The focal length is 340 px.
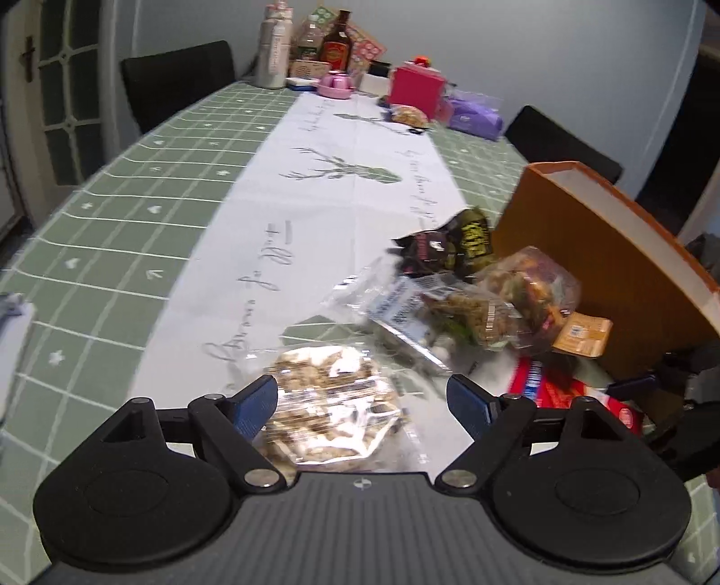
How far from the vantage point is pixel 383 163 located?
46.9cm

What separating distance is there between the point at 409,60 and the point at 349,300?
3.166 ft

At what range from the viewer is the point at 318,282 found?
267 mm

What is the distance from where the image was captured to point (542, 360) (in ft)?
0.85

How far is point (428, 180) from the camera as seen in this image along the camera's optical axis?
459 millimetres

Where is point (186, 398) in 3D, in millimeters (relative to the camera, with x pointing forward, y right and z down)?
(175, -105, 59)

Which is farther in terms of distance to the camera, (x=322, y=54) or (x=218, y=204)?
(x=322, y=54)

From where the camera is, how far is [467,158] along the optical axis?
58.8 centimetres

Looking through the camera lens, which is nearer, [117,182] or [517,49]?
[117,182]

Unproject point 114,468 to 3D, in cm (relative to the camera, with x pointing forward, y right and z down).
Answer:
(5.1, -5.3, 3.7)

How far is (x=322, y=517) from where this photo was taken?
0.05 m

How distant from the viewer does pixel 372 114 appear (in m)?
0.67

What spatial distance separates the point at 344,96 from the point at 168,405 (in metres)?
0.80

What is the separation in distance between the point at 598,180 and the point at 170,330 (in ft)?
1.71

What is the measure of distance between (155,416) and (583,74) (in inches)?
54.95

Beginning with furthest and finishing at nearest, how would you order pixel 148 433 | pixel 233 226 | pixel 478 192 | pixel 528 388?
pixel 478 192
pixel 233 226
pixel 528 388
pixel 148 433

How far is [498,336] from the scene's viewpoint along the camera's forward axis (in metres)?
0.21
